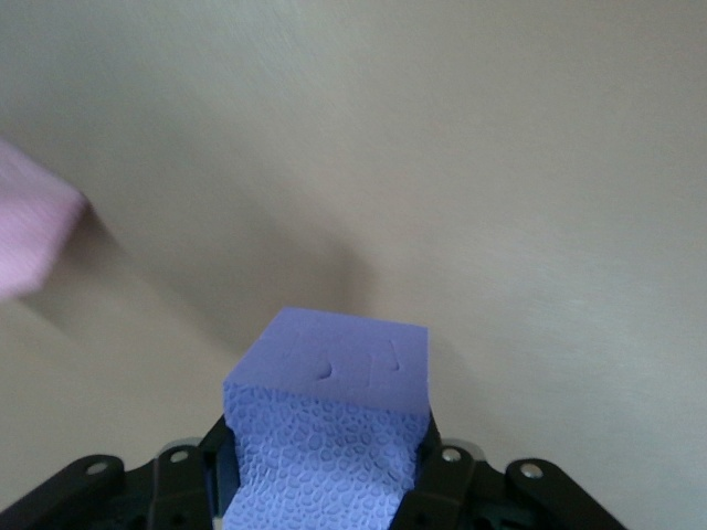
- What's the range from the camera to the purple block at column 333, row 436?
[A] 7.2 centimeters [B] 21.7 centimeters [C] 12.5 centimeters [D] 37.8 centimeters
- C
- Distance of pixel column 599, row 368 from camera < 30 centimeters?
[A] Yes [B] No
- A
- Depth of pixel column 350, row 406 from the viewer?
[A] 54.2 centimeters [B] 12.0 centimeters [C] 25.5 centimeters
- B
- Tell me the distance from the camera to pixel column 578, row 446.
[A] 11.2 centimeters [B] 23.3 centimeters [C] 5.4 centimeters [D] 48.6 centimeters
- B
- Of pixel column 130, row 277 and pixel column 547, row 34, which is a longer way from the camera?
[A] pixel column 130, row 277 [B] pixel column 547, row 34
- A
- What's the distance from my viewpoint to pixel column 604, row 313?
[A] 10.6 centimeters [B] 21.7 centimeters [C] 2.6 centimeters [D] 5.2 centimeters
- B
- Range to pixel column 338, row 27?
[A] 11.2 centimeters [B] 19.8 centimeters
- B
